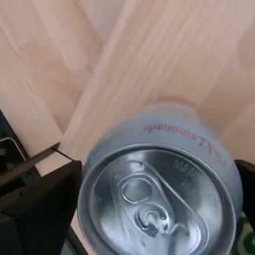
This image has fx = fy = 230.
How far are the tips of the gripper jaws from the silver can seen at 160,188? (in meters) 0.025
